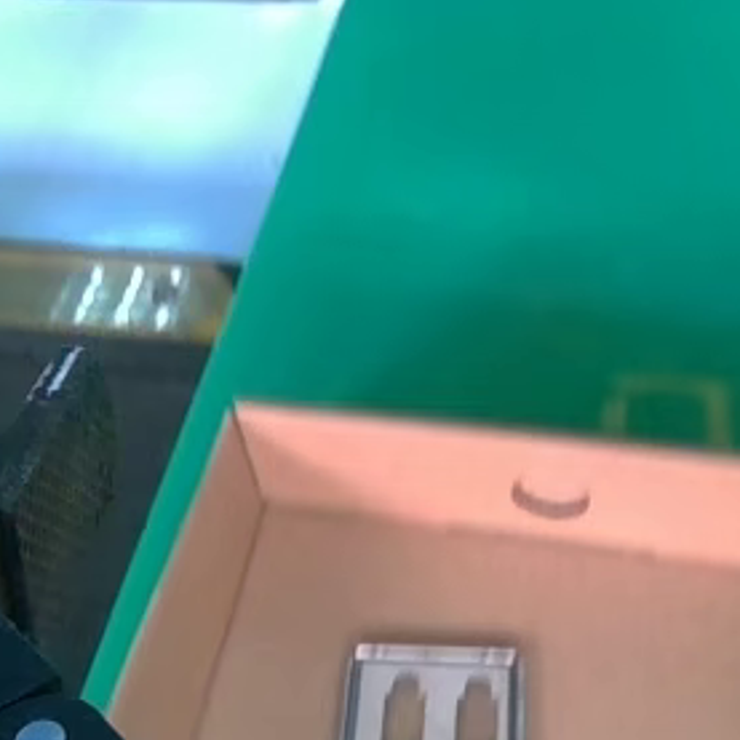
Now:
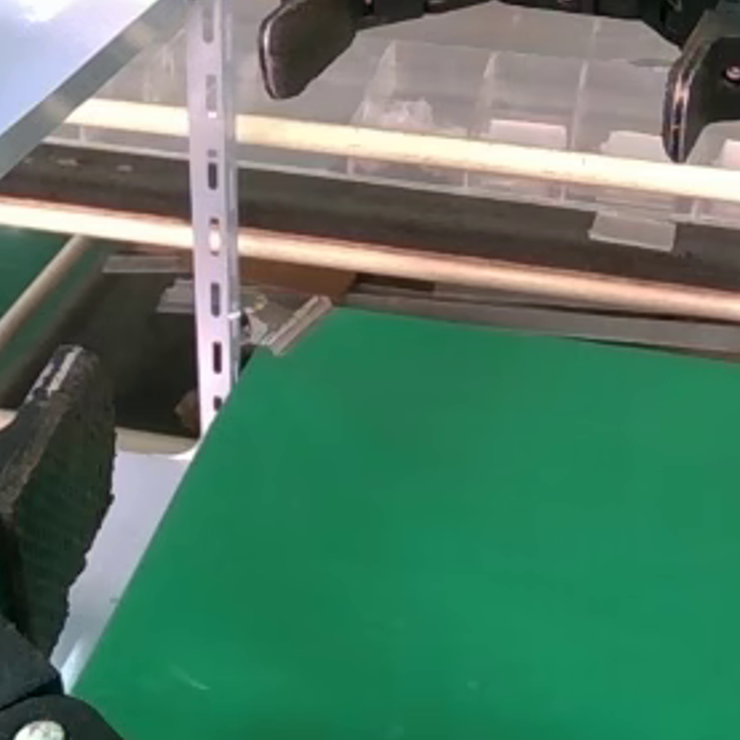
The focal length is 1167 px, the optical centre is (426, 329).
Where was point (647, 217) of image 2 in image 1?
out of view
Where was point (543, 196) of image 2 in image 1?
out of view
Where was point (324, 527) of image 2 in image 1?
[547, 16]
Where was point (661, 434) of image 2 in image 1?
out of view
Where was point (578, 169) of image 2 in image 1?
out of view
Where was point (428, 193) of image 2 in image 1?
out of view
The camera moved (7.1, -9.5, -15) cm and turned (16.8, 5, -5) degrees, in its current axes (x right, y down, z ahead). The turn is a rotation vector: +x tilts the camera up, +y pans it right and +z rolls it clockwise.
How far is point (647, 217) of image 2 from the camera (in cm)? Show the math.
Match in image 1: out of view, so can't triangulate
Depth ≈ 105.4 cm
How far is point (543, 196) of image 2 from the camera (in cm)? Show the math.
Match in image 1: out of view, so can't triangulate
Depth ≈ 107.9 cm
